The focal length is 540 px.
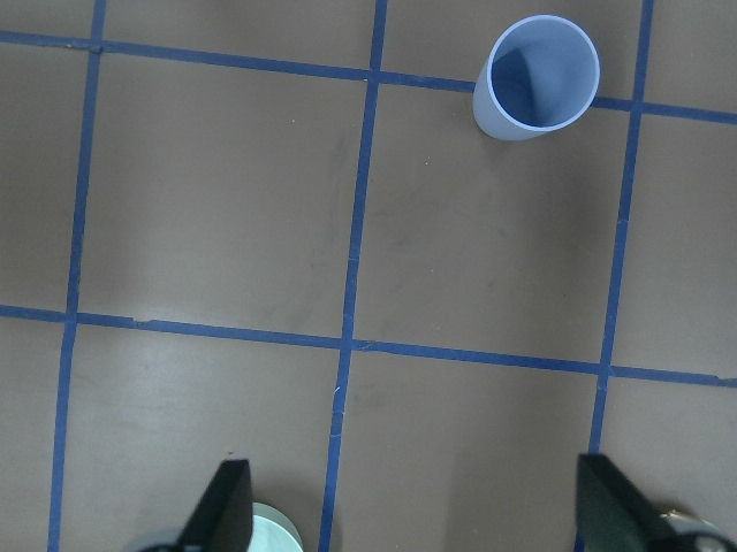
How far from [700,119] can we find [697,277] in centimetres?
14.2

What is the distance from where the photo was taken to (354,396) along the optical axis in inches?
19.08

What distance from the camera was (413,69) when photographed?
1.532 feet

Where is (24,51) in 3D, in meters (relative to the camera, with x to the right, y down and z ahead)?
(-0.298, -0.196, 0.458)

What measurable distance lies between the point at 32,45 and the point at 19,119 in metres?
0.06

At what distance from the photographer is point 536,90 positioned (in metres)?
0.46

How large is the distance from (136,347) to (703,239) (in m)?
0.52

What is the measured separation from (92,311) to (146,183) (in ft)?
0.41

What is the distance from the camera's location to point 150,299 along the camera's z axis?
1.559ft

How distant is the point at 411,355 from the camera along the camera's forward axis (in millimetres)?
483

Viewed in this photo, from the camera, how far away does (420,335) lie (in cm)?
48.2

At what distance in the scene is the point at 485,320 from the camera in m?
0.48

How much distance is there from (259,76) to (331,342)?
241 millimetres

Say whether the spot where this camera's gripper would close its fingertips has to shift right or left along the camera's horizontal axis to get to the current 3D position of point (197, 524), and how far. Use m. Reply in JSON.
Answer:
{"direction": "left", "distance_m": 0.049}

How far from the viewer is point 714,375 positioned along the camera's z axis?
49.1cm

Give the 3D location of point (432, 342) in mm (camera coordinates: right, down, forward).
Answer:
(56, 58, 483)

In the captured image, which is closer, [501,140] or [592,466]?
[592,466]

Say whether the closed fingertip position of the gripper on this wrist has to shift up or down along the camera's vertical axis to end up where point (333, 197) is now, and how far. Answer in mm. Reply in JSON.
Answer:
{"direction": "up", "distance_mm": 129}

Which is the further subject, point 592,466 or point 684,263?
point 684,263

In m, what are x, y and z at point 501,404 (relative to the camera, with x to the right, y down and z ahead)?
(0.120, 0.116, 0.488)

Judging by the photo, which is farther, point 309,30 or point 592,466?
point 309,30

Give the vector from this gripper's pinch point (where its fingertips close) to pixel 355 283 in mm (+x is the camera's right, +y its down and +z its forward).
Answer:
(-25, -53, 318)

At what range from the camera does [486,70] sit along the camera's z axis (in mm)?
372

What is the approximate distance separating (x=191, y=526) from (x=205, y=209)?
391 mm

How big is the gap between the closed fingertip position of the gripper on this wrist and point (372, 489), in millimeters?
358
